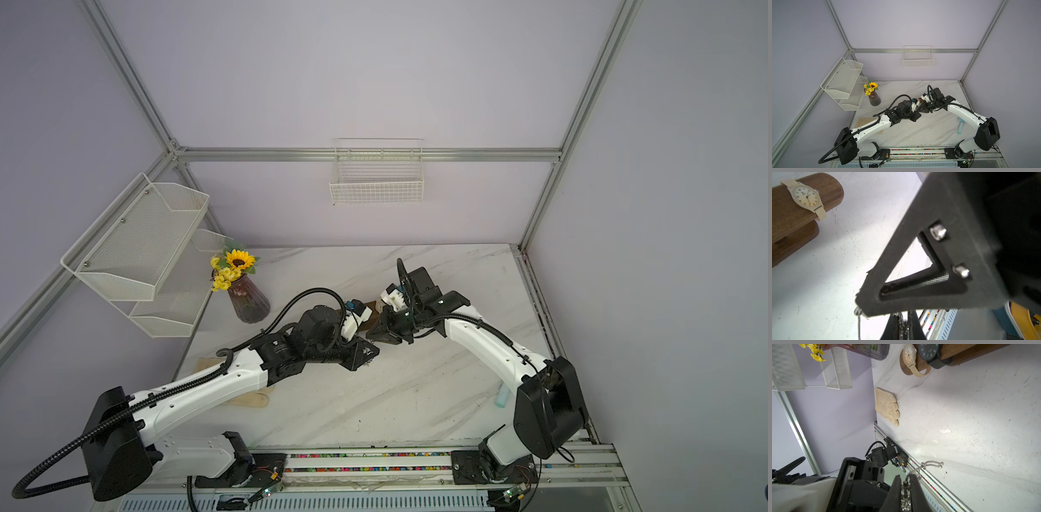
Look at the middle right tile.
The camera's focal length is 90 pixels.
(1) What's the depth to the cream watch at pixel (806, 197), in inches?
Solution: 6
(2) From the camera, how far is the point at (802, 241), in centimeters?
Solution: 19
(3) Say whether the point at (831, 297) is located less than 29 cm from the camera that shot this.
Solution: Yes.
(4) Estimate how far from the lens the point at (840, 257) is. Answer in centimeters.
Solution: 23
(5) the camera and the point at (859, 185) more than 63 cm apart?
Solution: No.
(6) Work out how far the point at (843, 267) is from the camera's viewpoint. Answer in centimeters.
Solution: 23
